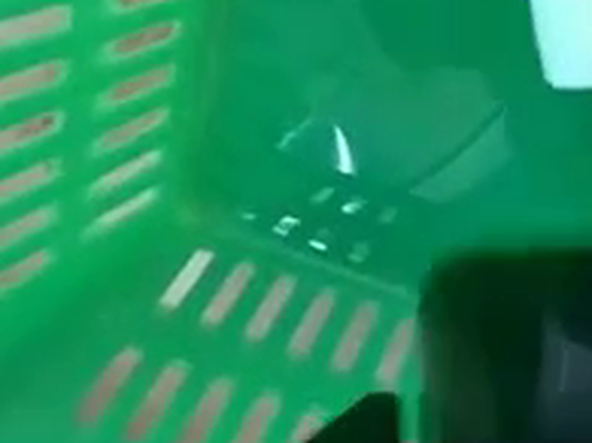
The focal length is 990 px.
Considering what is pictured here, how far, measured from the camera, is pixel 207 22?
158 mm

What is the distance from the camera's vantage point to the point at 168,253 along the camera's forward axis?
16.6 cm

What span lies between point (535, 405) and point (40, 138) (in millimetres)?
79

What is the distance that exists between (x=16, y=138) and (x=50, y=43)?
0.013 metres

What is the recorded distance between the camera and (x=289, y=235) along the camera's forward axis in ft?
0.553

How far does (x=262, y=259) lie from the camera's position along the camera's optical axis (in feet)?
0.553

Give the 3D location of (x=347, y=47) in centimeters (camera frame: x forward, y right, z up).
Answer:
(15.3, 0.8, 2.7)

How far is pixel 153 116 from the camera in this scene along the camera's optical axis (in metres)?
0.157

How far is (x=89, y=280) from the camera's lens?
15.7 centimetres

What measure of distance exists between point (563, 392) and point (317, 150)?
0.272 ft

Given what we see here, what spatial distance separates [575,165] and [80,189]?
0.240 feet

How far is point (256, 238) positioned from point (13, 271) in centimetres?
4.2

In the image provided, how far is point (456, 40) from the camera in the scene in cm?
14.7

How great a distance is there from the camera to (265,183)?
167 millimetres

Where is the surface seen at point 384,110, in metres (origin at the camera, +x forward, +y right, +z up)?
(0.156, 0.014, 0.017)

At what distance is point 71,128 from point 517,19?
0.211ft

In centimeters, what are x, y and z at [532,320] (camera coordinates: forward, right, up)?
(9.3, 2.3, -1.0)

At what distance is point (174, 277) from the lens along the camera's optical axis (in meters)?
0.163
